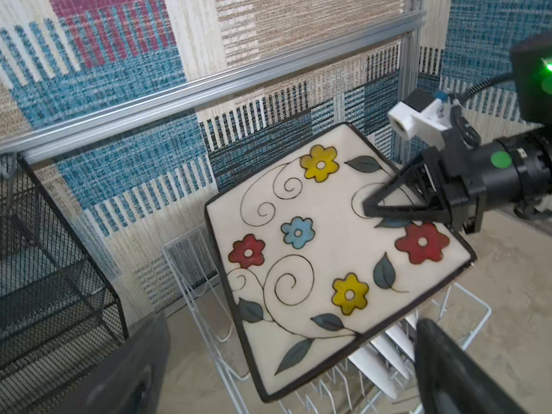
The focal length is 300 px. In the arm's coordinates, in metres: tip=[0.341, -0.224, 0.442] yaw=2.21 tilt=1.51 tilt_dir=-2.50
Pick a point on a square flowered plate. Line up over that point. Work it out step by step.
Square flowered plate: at (323, 259)
Where the gripper would land: below the image
Error right in the image ≈ 0.015 m
Error up in the image ≈ 0.154 m
Image right, in the arm's axes = (cos(yaw), sin(yaw)) = (cos(2.21), sin(2.21)) = (-0.597, 0.803)
Image up, in the arm's axes = (-sin(yaw), cos(yaw)) = (-0.803, -0.597)
Move = error right × image right + error up × image up = 0.015 × (-0.597, 0.803) + 0.154 × (-0.803, -0.597) = (-0.133, -0.080) m
Goal = tip + move = (0.341, -0.224) + (-0.133, -0.080) = (0.208, -0.304) m
Length of the move = √((-0.133)² + (-0.080)²) = 0.155 m
Already lined up (within 0.02 m)? 0.155 ≥ 0.02, so no
